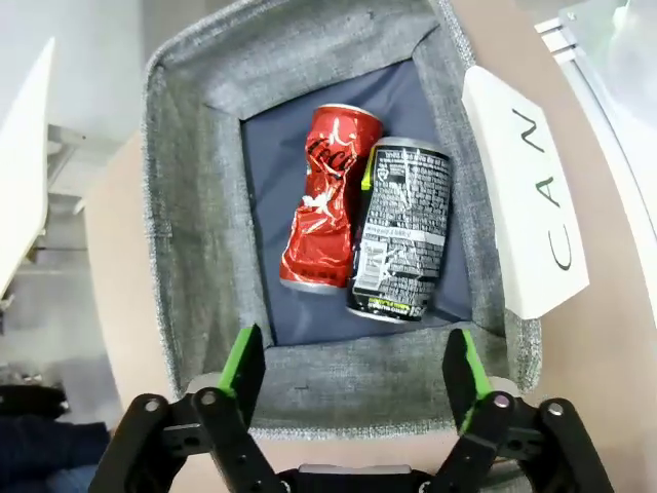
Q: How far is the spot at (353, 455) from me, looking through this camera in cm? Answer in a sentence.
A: The z-distance from the camera to the spot at (353, 455) is 28 cm.
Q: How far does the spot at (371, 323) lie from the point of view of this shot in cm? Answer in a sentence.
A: The distance from the camera to the spot at (371, 323) is 27 cm.
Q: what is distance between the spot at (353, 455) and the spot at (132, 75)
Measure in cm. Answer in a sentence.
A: The spot at (353, 455) and the spot at (132, 75) sit about 223 cm from each other.
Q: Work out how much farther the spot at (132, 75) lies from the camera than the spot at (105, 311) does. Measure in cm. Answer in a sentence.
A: Along the viewing axis, the spot at (132, 75) lies beyond the spot at (105, 311) by 134 cm.
